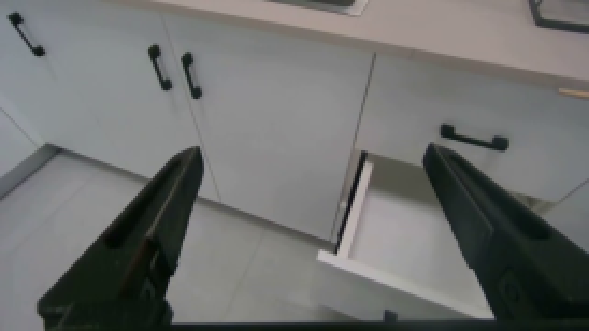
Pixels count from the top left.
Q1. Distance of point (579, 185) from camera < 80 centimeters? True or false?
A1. true

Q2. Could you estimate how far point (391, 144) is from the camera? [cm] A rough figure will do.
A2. 57 centimeters

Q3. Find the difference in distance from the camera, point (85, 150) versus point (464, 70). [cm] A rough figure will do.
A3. 66 centimeters

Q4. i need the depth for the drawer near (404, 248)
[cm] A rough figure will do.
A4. 65 centimeters

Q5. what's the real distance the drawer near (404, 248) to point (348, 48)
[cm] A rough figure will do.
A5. 44 centimeters

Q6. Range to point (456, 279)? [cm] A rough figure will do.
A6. 62 centimeters

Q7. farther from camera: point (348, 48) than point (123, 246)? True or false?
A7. true

